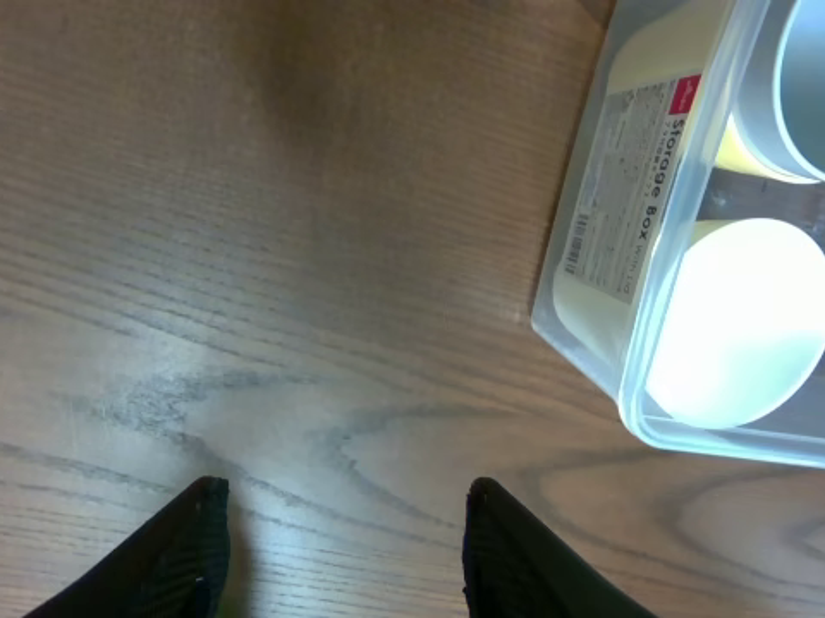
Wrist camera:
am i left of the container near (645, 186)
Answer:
yes
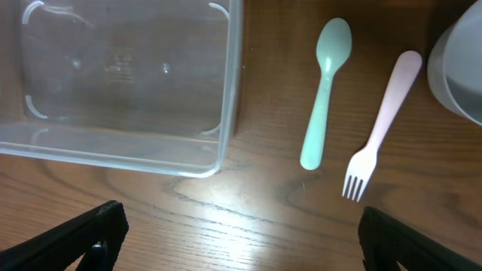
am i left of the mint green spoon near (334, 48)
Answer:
yes
